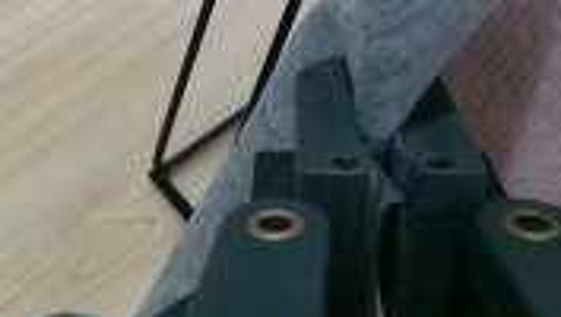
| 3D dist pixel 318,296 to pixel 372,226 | 0.02 metres |
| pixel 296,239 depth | 0.07 metres |
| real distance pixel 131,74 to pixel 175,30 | 0.03 metres |
